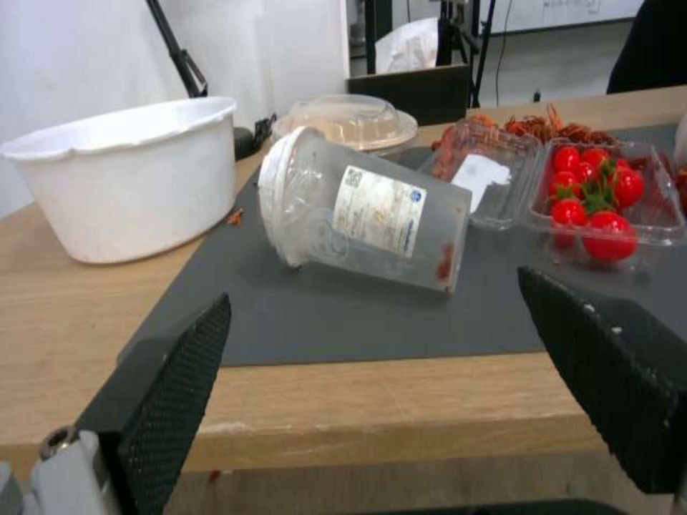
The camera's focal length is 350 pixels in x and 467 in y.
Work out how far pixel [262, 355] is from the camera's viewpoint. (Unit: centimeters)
Maybe 23.2cm.

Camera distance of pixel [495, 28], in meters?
Maybe 2.375m.

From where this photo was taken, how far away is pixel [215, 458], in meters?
About 0.194m from the camera.

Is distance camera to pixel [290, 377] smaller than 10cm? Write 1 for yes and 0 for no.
0

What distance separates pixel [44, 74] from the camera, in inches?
Roughly 29.6in.

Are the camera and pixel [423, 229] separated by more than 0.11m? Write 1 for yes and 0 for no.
1

